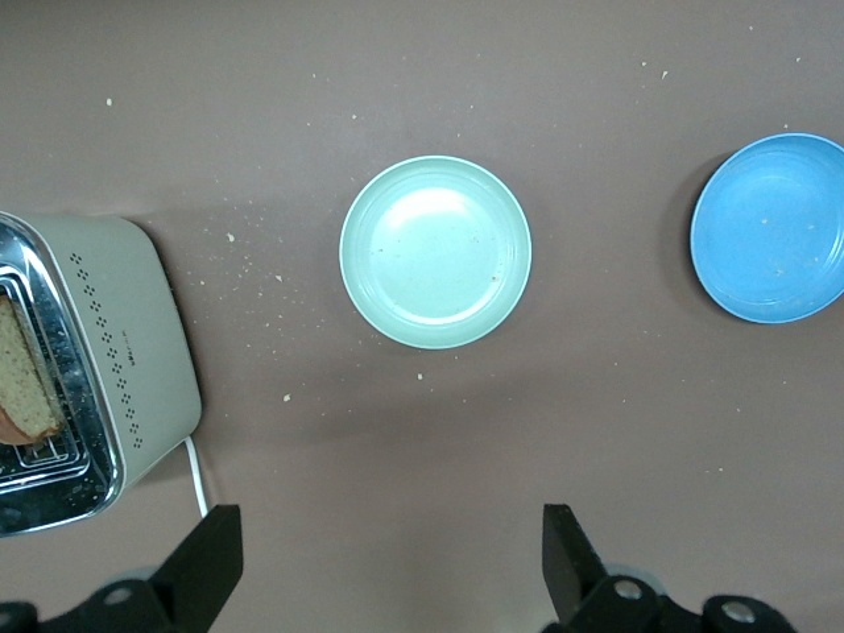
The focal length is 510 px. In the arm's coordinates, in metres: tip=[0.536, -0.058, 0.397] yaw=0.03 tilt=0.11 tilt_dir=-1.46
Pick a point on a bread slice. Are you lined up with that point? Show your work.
Bread slice: at (28, 418)
Where the gripper would land: (412, 306)
Offset right in the image ~ -0.272 m
Offset up in the image ~ -0.040 m
Image right, in the arm's axes = (cos(yaw), sin(yaw)) = (cos(0.03), sin(0.03)) = (1.000, 0.030)
Image up, in the arm's axes = (-sin(yaw), cos(yaw)) = (-0.030, 1.000)
Move = offset right * image right + offset up * image up = -0.272 * (1.000, 0.030) + (-0.040) * (-0.030, 1.000) = (-0.271, -0.048) m
Target = tip + move = (0.536, -0.058) + (-0.271, -0.048) = (0.265, -0.106) m
Distance to move = sqrt((-0.271)**2 + (-0.048)**2) = 0.275 m
Lined up (within 0.02 m)? 0.275 >= 0.02, so no
